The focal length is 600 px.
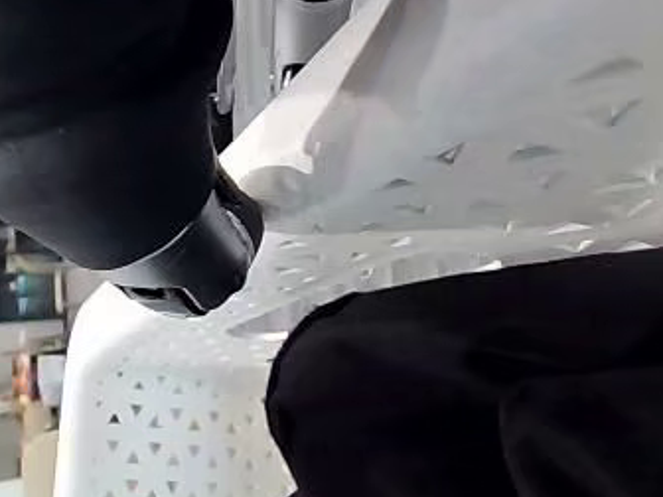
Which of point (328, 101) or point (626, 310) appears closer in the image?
point (328, 101)

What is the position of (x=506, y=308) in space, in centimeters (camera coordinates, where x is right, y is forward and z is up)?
(3.7, 14.0, -1.3)

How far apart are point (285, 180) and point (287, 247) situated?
2.5cm

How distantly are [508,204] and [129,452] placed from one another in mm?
176

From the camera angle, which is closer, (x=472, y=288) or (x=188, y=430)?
(x=472, y=288)

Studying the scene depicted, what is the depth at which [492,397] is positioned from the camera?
13.8cm

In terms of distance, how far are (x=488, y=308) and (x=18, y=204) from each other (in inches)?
4.24

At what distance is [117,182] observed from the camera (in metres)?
0.061

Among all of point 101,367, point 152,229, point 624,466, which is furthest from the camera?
point 101,367

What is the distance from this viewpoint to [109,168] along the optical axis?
0.058 m

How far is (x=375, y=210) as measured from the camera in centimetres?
10.5

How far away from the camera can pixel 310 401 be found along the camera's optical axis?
15.1 centimetres

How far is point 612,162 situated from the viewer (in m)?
0.094

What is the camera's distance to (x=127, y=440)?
0.717 feet

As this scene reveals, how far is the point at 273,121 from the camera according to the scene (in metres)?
0.102

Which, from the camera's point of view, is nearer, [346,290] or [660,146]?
[660,146]

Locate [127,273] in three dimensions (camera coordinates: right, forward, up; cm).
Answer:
(-2.8, 7.7, -0.3)

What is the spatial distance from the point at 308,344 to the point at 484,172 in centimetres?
7.4

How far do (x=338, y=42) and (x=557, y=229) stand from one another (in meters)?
0.057

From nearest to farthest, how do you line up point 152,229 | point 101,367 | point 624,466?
point 152,229
point 624,466
point 101,367

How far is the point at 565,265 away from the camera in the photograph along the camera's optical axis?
0.445ft

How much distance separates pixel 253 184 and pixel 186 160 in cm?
4.0

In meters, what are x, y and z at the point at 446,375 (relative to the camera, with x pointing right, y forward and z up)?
(0.025, 0.142, -0.029)
